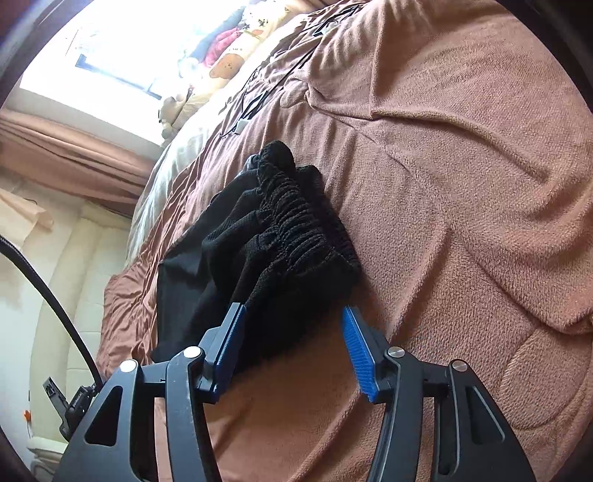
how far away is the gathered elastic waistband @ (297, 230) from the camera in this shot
146 mm
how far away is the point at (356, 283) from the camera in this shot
138 mm
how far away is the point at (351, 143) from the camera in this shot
190 mm
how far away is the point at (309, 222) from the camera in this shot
147 mm
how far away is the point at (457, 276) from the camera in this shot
99 mm
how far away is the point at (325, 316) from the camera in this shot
149 mm
